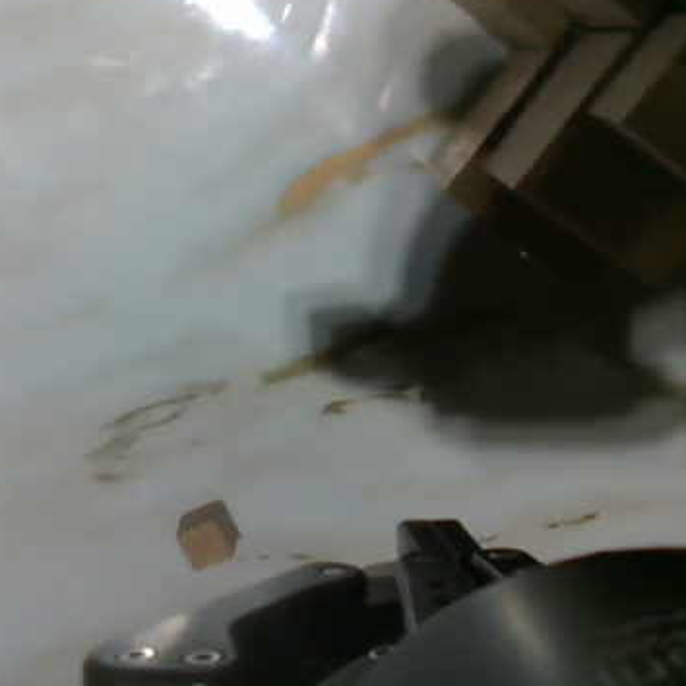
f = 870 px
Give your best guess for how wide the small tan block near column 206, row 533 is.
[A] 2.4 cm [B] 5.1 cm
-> A
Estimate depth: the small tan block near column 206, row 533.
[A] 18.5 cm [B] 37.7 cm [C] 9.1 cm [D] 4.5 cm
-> B
